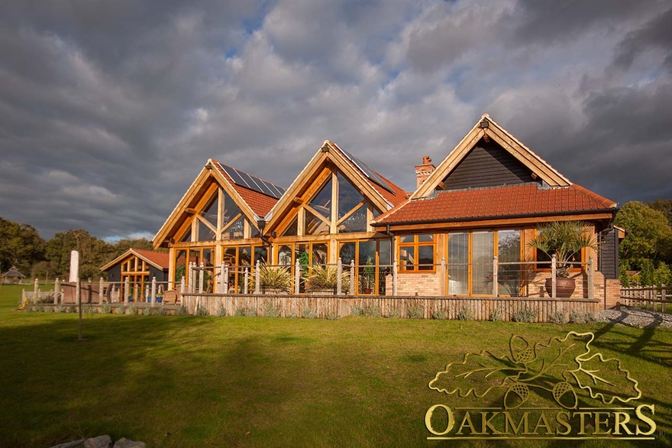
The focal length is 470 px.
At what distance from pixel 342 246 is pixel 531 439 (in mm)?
14885

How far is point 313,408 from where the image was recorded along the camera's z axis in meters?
6.58

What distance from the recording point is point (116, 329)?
1405 cm

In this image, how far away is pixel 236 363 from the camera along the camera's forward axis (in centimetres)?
905

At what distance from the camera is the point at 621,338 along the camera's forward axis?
970 cm

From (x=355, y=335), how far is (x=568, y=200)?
8.94 m

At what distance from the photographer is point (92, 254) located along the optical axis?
60594 millimetres

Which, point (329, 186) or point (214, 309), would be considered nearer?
point (214, 309)

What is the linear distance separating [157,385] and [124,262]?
27555 mm

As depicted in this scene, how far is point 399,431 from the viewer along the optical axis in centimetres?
576

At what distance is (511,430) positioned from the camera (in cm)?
562

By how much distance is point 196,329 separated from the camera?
1327 centimetres

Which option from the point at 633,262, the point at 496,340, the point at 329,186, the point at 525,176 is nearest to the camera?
the point at 496,340

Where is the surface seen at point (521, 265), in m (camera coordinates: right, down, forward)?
(6.03, 1.36, 15.20)

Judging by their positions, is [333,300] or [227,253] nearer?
[333,300]

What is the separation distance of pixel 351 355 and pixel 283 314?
638cm

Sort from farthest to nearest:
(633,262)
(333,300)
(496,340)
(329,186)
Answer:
(633,262), (329,186), (333,300), (496,340)

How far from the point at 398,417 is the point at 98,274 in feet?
191

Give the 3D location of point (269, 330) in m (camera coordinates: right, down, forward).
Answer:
(-1.77, 2.82, 12.37)

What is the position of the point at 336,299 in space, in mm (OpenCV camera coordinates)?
(12, 2334, 14469)

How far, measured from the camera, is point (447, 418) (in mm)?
5820

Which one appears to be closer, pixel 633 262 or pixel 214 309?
pixel 214 309

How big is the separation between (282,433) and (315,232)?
49.3ft
